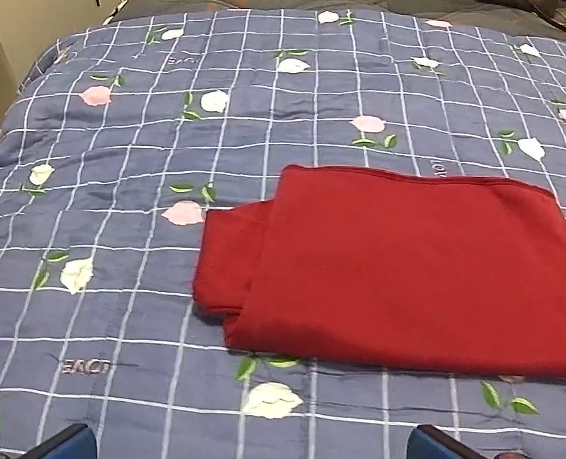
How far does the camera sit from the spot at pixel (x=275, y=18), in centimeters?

92.8 centimeters

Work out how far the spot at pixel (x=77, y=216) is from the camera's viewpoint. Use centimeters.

61.5 centimeters

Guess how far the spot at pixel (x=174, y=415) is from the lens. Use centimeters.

42.1 centimeters

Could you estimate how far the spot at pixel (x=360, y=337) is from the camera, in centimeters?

46.1 centimeters

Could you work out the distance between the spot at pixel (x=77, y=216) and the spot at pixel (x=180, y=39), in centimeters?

45.8 centimeters

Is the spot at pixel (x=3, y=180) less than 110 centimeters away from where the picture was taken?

yes

